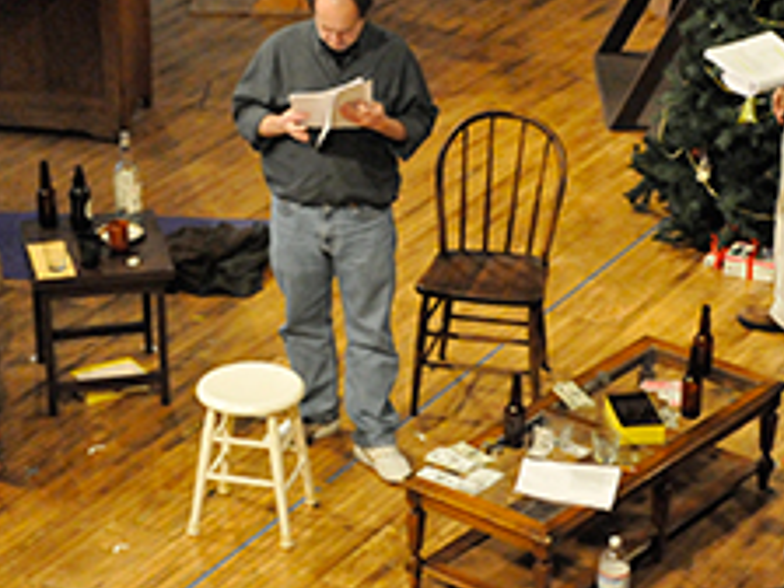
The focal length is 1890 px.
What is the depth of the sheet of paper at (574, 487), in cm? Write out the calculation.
Endpoints: (516, 477), (618, 489)
True size ≈ 29.6 cm
Size in the image = sqrt((618 - 516)^2 + (489 - 477)^2) = 103 px
Depth = focal length * true size / size in the image = 1890 * 29.6 / 103 = 543.1 cm
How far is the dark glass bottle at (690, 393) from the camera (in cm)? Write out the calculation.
Endpoints: (693, 369), (689, 419)
True size ≈ 15.7 cm
Size in the image = sqrt((693 - 689)^2 + (419 - 369)^2) = 50 px
Depth = focal length * true size / size in the image = 1890 * 15.7 / 50 = 593.5 cm
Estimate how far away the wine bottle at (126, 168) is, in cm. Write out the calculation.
Endpoints: (123, 129), (129, 218)
True size ≈ 32.8 cm
Size in the image = sqrt((129 - 123)^2 + (218 - 129)^2) = 89 px
Depth = focal length * true size / size in the image = 1890 * 32.8 / 89 = 696.5 cm
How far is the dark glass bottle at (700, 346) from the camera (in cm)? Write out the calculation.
Endpoints: (704, 303), (700, 379)
True size ≈ 24.2 cm
Size in the image = sqrt((704 - 700)^2 + (379 - 303)^2) = 76 px
Depth = focal length * true size / size in the image = 1890 * 24.2 / 76 = 601.8 cm
